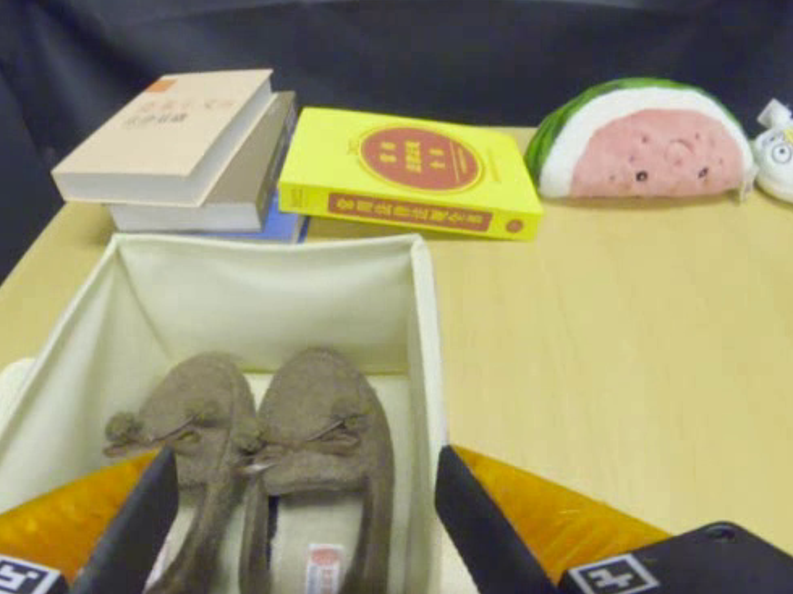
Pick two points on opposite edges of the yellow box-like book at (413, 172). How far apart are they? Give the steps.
True span ~ 25.9 cm
Edges: (286, 158), (535, 187)
Span in pixels = sqrt((535 - 286)**2 + (187 - 158)**2) = 251 px
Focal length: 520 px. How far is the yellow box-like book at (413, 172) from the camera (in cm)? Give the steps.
Depth = focal length * true span / span in pixels = 520 * 25.9 / 251 = 53.7 cm
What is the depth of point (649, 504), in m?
0.248
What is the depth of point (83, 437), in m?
0.245
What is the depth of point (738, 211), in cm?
49.7
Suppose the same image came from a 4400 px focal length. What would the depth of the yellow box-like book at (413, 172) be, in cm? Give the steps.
Depth = focal length * true span / span in pixels = 4400 * 25.9 / 251 = 454.0 cm
